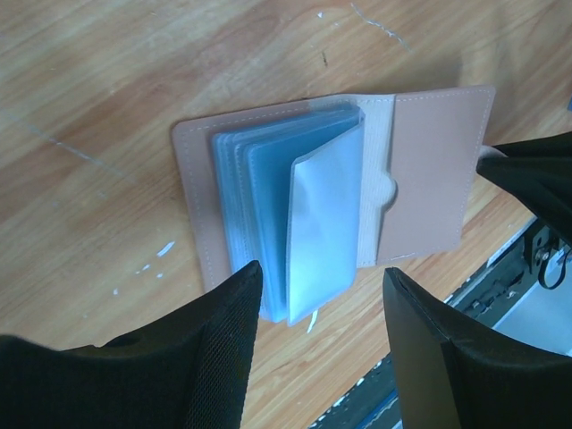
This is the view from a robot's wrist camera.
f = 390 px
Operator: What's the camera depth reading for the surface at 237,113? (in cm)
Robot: 15.7
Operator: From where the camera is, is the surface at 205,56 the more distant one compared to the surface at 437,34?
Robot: Nope.
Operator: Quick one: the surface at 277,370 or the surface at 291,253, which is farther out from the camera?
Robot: surface at 277,370
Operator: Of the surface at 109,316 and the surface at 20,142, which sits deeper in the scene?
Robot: surface at 109,316
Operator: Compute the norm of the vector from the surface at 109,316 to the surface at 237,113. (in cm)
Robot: 10.2
